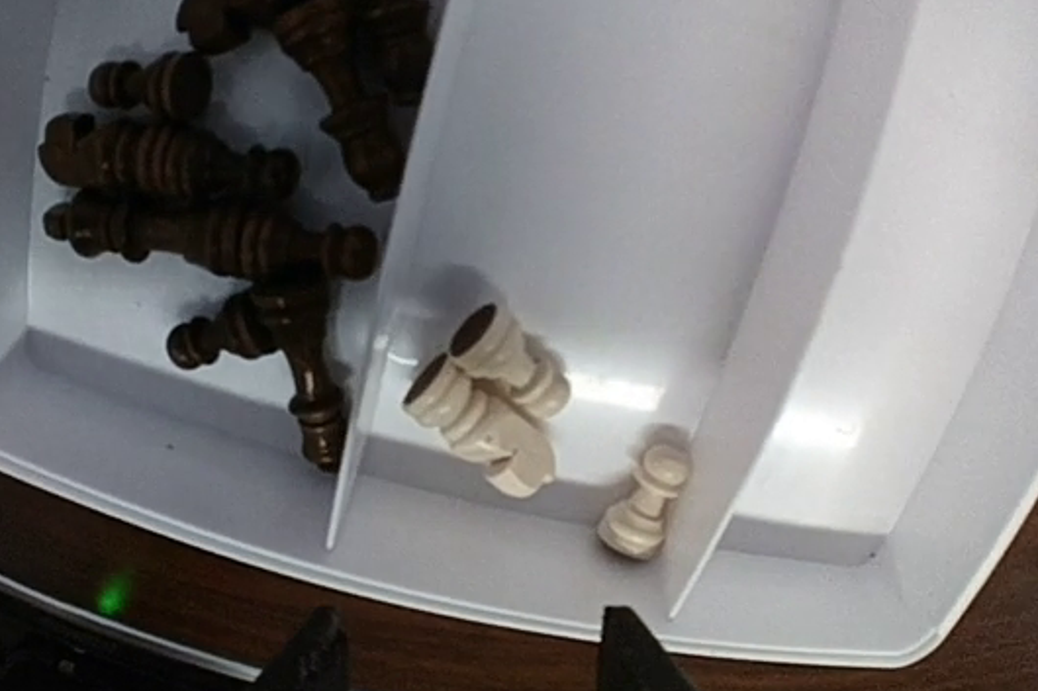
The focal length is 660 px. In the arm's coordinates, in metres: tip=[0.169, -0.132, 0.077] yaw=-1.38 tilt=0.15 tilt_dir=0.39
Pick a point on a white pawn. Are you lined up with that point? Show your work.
White pawn: at (486, 345)
Spot straight below the gripper: (482, 461)
Offset right in the image ≈ 0.000 m
Offset up in the image ≈ 0.027 m
Image right, in the arm's axes = (cos(yaw), sin(yaw)) = (cos(-1.38), sin(-1.38)) = (0.190, -0.982)
Image up, in the arm's axes = (-sin(yaw), cos(yaw)) = (0.982, 0.190)
Move = offset right × image right + offset up × image up = 0.000 × (0.190, -0.982) + 0.027 × (0.982, 0.190) = (0.027, 0.005) m
Target = tip + move = (0.169, -0.132) + (0.027, 0.005) = (0.196, -0.127) m
Length of the move = √(0.027² + 0.005²) = 0.027 m
Lined up (within 0.02 m)? 0.027 ≥ 0.02, so no
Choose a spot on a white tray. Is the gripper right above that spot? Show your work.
White tray: at (749, 130)
Spot straight below the gripper: (482, 461)
Offset right in the image ≈ 0.058 m
Offset up in the image ≈ 0.074 m
Image right, in the arm's axes = (cos(yaw), sin(yaw)) = (cos(-1.38), sin(-1.38)) = (0.190, -0.982)
Image up, in the arm's axes = (-sin(yaw), cos(yaw)) = (0.982, 0.190)
Move = offset right × image right + offset up × image up = 0.058 × (0.190, -0.982) + 0.074 × (0.982, 0.190) = (0.084, -0.043) m
Target = tip + move = (0.169, -0.132) + (0.084, -0.043) = (0.253, -0.175) m
Length of the move = √(0.084² + (-0.043)²) = 0.094 m
Lined up (within 0.02 m)? 0.094 ≥ 0.02, so no
